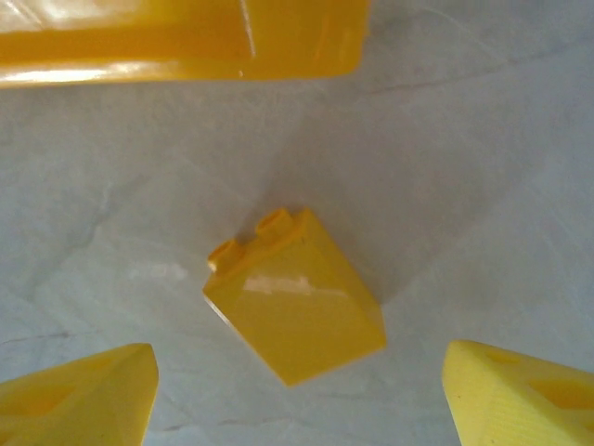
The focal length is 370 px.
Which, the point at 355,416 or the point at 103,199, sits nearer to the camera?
the point at 103,199

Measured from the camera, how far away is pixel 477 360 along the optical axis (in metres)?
0.077

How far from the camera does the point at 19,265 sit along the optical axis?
11.3 cm

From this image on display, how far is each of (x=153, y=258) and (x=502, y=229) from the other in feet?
0.314

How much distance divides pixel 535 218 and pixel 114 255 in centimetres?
11.5

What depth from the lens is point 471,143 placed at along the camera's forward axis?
0.084 metres

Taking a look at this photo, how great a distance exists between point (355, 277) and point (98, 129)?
0.253 feet

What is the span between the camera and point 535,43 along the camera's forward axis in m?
0.075

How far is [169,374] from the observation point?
0.416ft

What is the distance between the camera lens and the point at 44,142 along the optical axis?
9.5cm

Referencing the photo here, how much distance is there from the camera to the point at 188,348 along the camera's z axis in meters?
0.120

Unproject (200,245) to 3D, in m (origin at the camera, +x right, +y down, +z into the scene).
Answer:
(-0.026, 0.006, 0.103)

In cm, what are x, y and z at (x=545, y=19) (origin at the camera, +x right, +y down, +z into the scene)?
(5.1, -4.1, 7.3)

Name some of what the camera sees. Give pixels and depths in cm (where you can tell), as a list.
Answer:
- yellow container [187, 38]
- single yellow lego [292, 301]: 8.9 cm

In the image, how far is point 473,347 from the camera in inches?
3.30

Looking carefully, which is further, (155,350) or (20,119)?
(155,350)

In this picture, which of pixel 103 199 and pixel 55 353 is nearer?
pixel 103 199
